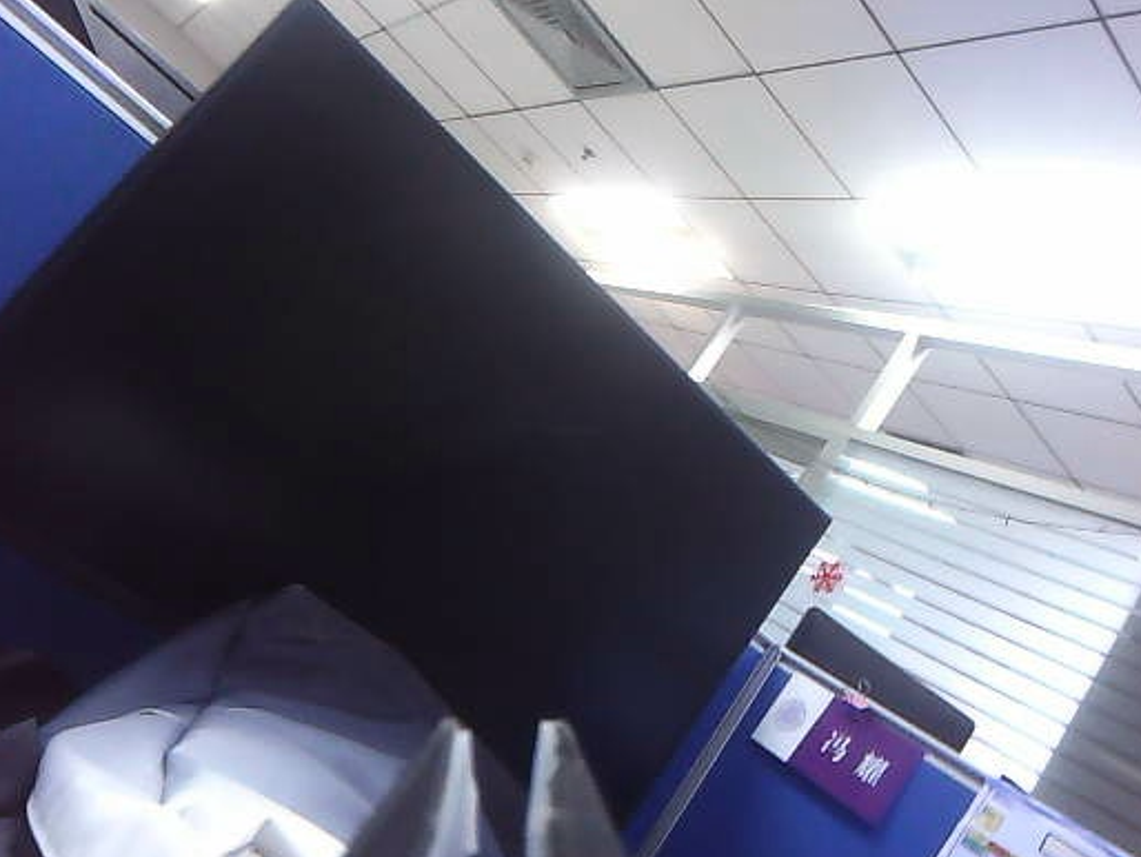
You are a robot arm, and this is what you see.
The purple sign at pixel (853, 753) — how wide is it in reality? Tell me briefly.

Looks like 0.110 m.

